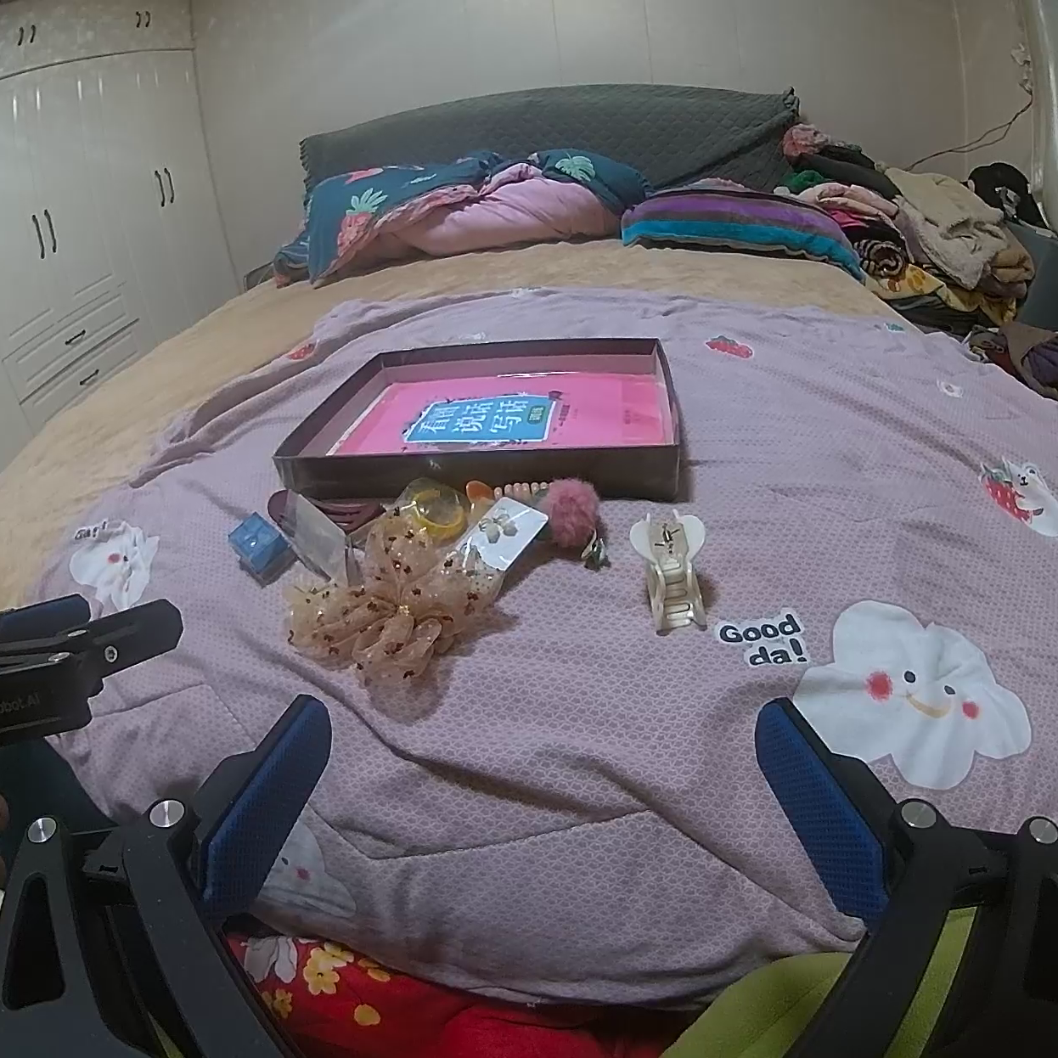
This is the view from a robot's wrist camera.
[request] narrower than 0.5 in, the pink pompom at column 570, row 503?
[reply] no
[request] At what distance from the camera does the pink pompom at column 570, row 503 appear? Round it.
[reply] around 12 in
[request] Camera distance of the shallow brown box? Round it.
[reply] around 20 in
